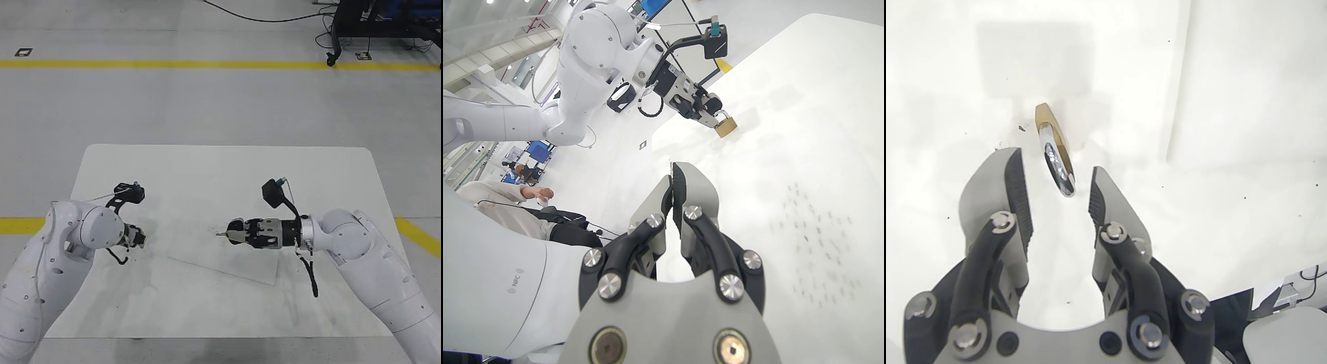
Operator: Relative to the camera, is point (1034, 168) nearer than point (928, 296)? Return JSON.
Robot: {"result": false}
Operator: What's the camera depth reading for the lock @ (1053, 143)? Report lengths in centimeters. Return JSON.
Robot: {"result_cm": 11.7}
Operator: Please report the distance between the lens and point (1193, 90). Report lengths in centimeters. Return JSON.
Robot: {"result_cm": 16.5}
